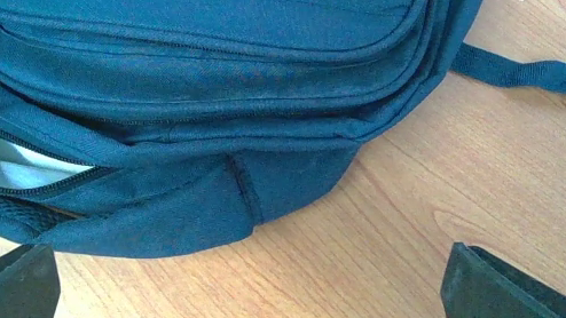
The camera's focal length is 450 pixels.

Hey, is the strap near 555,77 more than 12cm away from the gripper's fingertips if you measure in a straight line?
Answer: yep
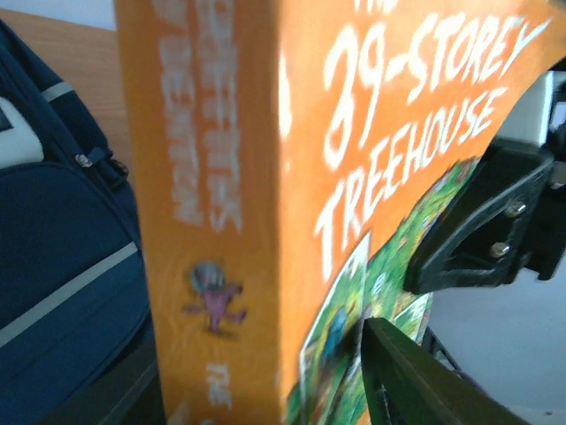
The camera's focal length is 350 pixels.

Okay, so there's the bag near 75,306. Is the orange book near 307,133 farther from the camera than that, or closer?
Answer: closer
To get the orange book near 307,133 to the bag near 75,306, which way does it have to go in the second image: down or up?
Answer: down
